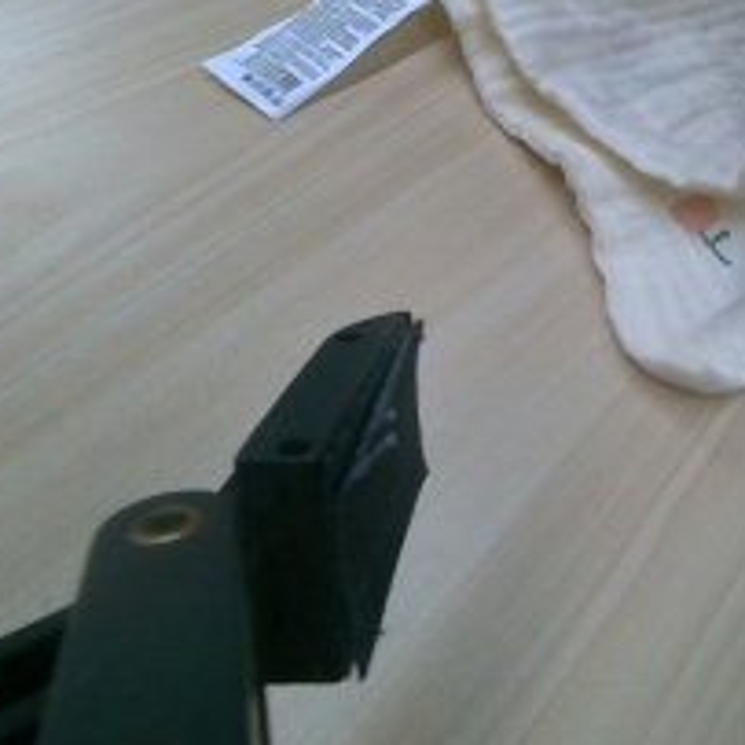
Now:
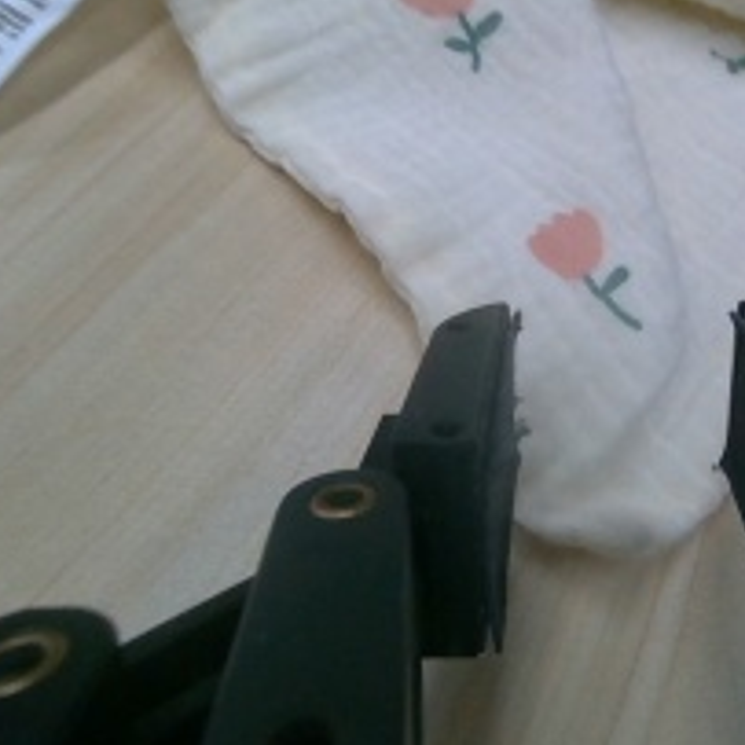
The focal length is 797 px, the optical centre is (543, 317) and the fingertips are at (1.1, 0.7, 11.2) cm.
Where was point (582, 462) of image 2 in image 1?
[676, 332]
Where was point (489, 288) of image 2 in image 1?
[642, 229]
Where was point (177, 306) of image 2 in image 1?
[442, 203]
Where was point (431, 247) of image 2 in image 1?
[612, 194]
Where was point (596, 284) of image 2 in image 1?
[707, 238]
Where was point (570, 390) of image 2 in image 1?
[679, 294]
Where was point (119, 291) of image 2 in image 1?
[411, 187]
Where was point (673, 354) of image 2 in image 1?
out of view
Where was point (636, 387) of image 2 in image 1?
[720, 298]
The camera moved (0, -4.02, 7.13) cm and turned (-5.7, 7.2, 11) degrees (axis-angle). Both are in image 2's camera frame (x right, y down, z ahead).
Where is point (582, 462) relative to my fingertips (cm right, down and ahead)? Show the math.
Match in image 1: (676, 332)
Lens distortion: small
With the camera's turn undone = (676, 332) rotated by (5.7, -7.2, -11) degrees = (568, 237)
Disparity in y = 237 - 462 = -225 px
Pixels from centre = 237 - 317 = -80 px
Depth = (focal length * move down - pixels from centre * move ahead) / disparity = (797 * (-4.02) - (-80) * 7.13) / (-225) = (-3203.94 - (-570.4)) / (-225) = -2633.54 / (-225) = 11.7 cm
Right of the camera = (x - centre x) * depth / focal length = (582 - 543) * 11.7 / 797 = 0.6 cm
Down from the camera = (y - centre y) * depth / focal length = (462 - 317) * 11.7 / 797 = 2.1 cm
Offset = (right, down, depth) - fingertips = (0.6, 2.1, 11.7) - (1.1, 0.7, 11.2) = (-0.5, 1.4, 0.5) cm
Would closing now pinch that exact spot? maybe
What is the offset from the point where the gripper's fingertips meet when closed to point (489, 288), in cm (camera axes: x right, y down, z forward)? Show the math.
Match in image 1: (642, 229)
Lens distortion: small
With the camera's turn undone = (642, 229) rotated by (5.7, -7.2, -11) degrees = (516, 141)
Disparity in y = 141 - 288 = -147 px
Pixels from centre = 141 - 317 = -176 px
Depth = (focal length * move down - pixels from centre * move ahead) / disparity = (797 * (-4.02) - (-176) * 7.13) / (-147) = (-3203.94 - (-1254.88)) / (-147) = -1949.06 / (-147) = 13.3 cm
Right of the camera = (x - centre x) * depth / focal length = (489 - 543) * 13.3 / 797 = -0.9 cm
Down from the camera = (y - centre y) * depth / focal length = (288 - 317) * 13.3 / 797 = -0.5 cm
Offset = (right, down, depth) - fingertips = (-0.9, -0.5, 13.3) - (1.1, 0.7, 11.2) = (-2.0, -1.2, 2.1) cm
Would closing now pinch that exact spot? no
